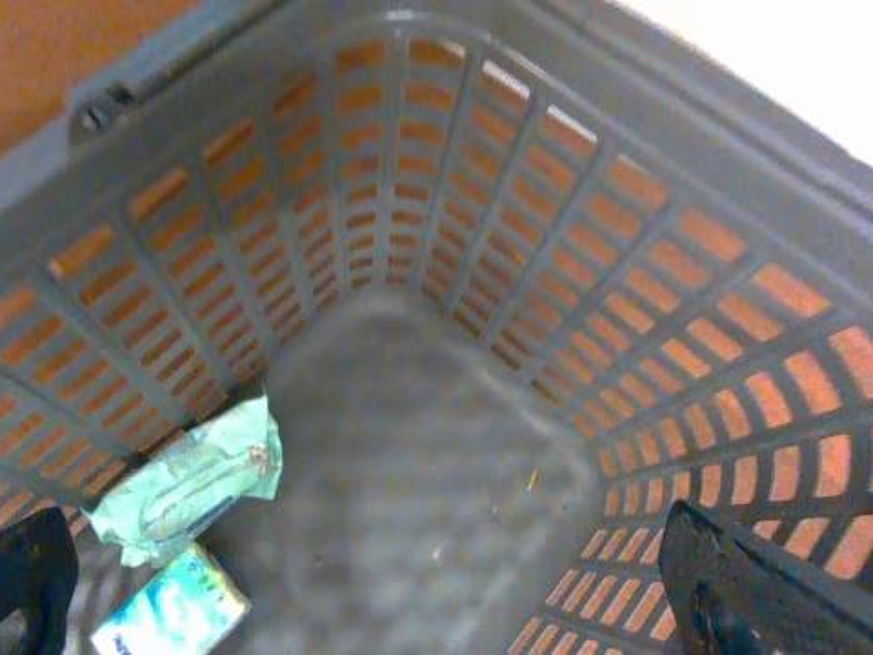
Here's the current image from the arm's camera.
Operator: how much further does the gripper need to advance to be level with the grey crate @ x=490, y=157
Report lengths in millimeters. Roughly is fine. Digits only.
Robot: 226
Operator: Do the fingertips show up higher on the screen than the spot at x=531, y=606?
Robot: yes
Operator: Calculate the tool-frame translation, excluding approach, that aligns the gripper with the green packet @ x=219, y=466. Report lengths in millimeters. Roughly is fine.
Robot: 90 to the left, 154 down
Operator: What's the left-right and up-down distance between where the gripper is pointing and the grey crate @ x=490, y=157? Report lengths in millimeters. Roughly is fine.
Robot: 58 to the right, 20 up
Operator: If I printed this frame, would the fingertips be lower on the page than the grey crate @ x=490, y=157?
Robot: yes
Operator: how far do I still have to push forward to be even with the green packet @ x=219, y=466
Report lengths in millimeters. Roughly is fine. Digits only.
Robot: 206
